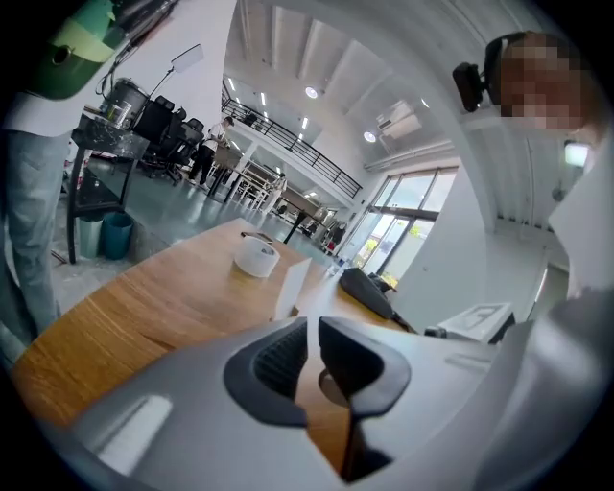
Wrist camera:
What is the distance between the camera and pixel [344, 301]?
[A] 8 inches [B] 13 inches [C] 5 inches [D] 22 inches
[D]
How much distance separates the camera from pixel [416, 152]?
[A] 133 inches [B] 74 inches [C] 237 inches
[A]
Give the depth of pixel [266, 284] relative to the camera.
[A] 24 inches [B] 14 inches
[B]
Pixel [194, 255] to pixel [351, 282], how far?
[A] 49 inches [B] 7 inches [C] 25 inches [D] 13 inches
[C]
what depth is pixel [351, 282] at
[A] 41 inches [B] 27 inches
[B]
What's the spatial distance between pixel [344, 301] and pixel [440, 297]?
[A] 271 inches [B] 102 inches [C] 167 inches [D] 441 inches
[B]
